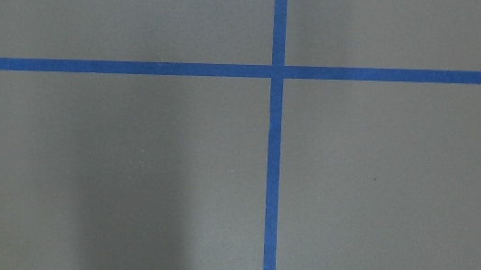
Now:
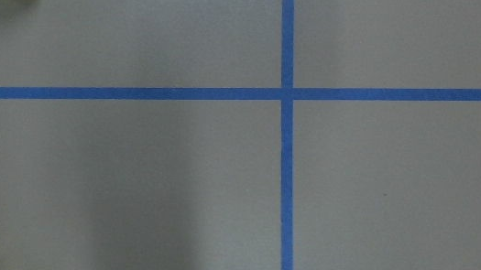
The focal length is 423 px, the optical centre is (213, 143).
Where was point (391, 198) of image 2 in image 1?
[382, 183]
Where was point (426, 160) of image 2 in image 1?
[420, 145]
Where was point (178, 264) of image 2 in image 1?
[158, 247]
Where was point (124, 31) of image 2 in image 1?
[108, 1]
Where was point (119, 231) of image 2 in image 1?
[98, 210]
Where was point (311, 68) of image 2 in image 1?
[303, 45]
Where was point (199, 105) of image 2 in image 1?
[185, 81]
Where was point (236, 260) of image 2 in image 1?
[219, 244]
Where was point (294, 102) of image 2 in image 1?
[285, 80]
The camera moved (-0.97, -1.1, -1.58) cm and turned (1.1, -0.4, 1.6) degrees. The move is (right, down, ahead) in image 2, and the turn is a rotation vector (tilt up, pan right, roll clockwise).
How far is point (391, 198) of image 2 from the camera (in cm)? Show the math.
Match in image 1: (382, 183)
Lens distortion: small
With the camera's turn undone = (382, 183) rotated by (-1.1, 0.4, -1.6) degrees = (387, 187)
Disparity in y = 187 - 198 = -11 px
Pixels from centre = 187 - 143 = 44 px
Depth = (focal length · move down - pixels from centre · move ahead) / disparity = (423 · (-1.1) - 44 · (-1.58)) / (-11) = (-465.3 - (-69.52)) / (-11) = -395.78 / (-11) = 36.0 cm
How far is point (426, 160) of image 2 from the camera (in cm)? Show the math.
Match in image 1: (420, 145)
Lens distortion: small
With the camera's turn undone = (420, 145) rotated by (-1.1, 0.4, -1.6) degrees = (424, 147)
Disparity in y = 147 - 160 = -13 px
Pixels from centre = 147 - 143 = 4 px
Depth = (focal length · move down - pixels from centre · move ahead) / disparity = (423 · (-1.1) - 4 · (-1.58)) / (-13) = (-465.3 - (-6.32)) / (-13) = -458.98 / (-13) = 35.3 cm
